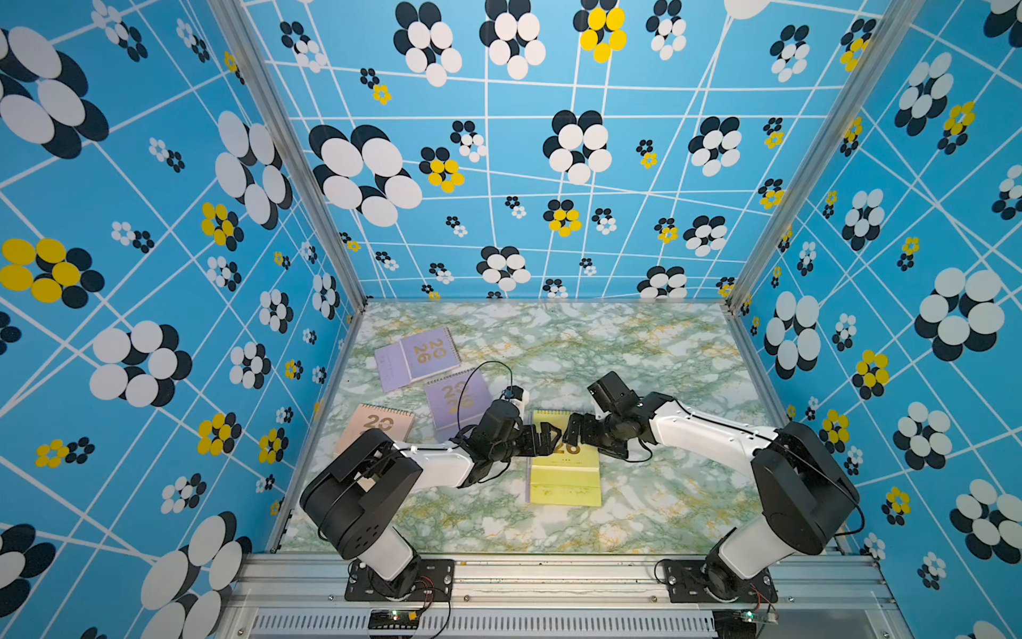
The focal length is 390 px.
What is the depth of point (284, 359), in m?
0.90
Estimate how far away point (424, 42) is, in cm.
75.3
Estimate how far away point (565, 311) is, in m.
1.22
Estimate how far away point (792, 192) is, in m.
0.96
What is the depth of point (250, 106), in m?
0.78
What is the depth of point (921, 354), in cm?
68.1
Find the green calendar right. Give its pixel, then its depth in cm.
(570, 475), 87.1 cm
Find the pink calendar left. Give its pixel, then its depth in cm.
(396, 423), 95.8 cm
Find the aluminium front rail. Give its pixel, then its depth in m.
(495, 596), 0.745 m
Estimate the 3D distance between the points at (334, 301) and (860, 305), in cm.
127.4
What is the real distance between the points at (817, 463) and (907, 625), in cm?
56.0
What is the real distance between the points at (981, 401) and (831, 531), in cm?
39.1
